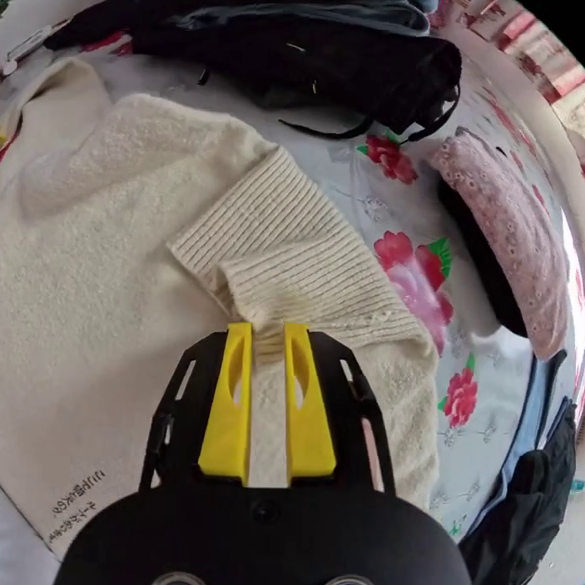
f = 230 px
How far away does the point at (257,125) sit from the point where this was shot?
About 21.5 centimeters from the camera.
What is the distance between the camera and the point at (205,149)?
It's roughly 17.6 centimeters from the lens.
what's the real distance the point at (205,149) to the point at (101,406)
Around 23.7 centimeters.
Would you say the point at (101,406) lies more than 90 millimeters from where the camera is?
Yes
